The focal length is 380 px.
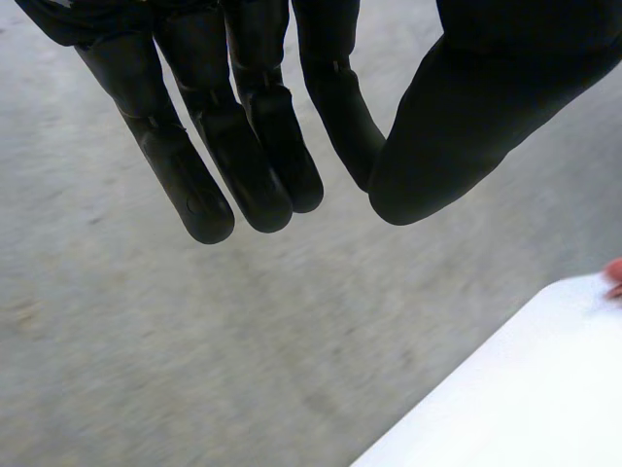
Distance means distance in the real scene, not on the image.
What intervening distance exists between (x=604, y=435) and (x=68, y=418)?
1.936 ft

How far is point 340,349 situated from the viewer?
2.019 ft

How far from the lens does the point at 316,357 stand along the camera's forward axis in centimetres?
59.5

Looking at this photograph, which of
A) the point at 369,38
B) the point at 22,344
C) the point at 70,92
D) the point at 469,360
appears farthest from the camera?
the point at 369,38

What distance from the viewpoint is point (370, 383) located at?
0.62m

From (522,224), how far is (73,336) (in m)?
0.89

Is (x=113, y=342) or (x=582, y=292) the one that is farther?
(x=582, y=292)

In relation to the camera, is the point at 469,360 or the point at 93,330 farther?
the point at 469,360

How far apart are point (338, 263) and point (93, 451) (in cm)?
42.4

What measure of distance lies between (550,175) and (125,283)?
99.7 centimetres

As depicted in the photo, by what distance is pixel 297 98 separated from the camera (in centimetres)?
71.0

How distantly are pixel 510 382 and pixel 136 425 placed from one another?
518mm

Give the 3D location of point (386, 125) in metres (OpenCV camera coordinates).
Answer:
(0.152, -0.229, 0.780)

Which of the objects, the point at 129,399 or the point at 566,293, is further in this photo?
the point at 566,293

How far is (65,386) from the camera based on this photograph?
459 millimetres

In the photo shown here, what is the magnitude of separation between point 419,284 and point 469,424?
259 millimetres

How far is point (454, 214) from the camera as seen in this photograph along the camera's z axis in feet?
2.61

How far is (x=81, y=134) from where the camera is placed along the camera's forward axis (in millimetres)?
538

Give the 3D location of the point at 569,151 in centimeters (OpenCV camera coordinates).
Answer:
(69.9, -23.3, 102.9)

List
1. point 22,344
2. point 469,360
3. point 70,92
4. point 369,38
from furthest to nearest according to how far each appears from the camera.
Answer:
point 369,38
point 469,360
point 70,92
point 22,344

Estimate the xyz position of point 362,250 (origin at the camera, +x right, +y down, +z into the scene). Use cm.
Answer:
(9.1, 2.5, 68.1)

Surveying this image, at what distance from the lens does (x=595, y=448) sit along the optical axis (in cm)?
37.2

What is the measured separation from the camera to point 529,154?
0.95 meters
